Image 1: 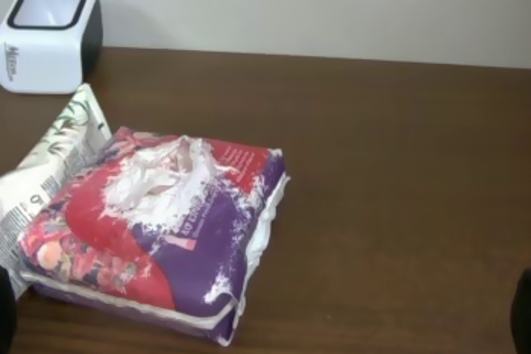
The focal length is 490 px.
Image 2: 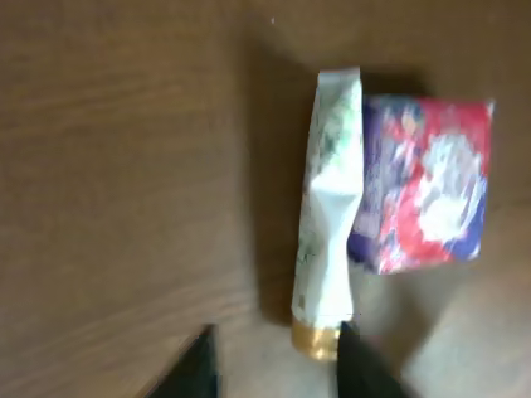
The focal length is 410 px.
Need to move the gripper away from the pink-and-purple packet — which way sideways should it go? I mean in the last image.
Left
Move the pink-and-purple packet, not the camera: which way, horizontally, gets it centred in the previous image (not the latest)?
Right
